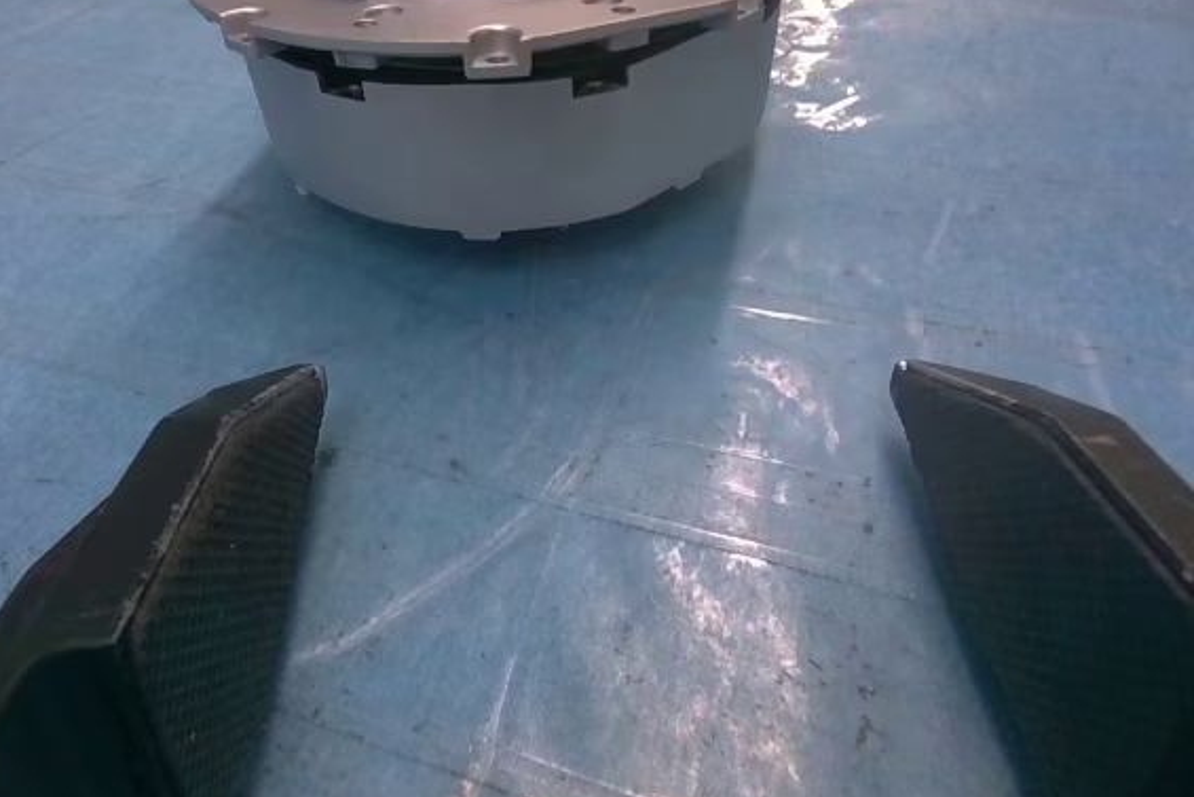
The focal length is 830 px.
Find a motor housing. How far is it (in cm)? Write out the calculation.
Location: (518, 144)
Endpoints: (250, 69), (774, 29)
Apparent size = sqrt((774 - 250)**2 + (69 - 29)**2) = 526 px
Actual size ~ 7.7 cm
Distance = focal length * actual size / apparent size = 830 * 7.7 / 526 = 12.2 cm
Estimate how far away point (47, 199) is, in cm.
16.2
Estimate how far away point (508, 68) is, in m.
0.102
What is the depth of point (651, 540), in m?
0.100
